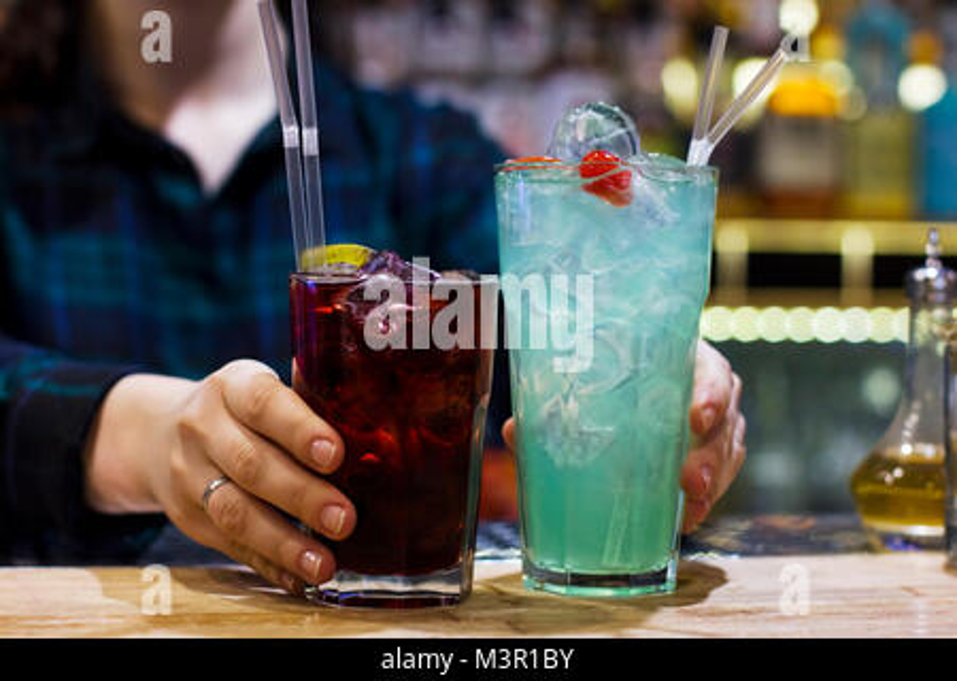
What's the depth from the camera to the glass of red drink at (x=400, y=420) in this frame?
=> 683 millimeters.
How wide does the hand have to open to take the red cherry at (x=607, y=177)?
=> 23 millimeters.
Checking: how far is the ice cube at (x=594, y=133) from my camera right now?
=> 724 millimeters.
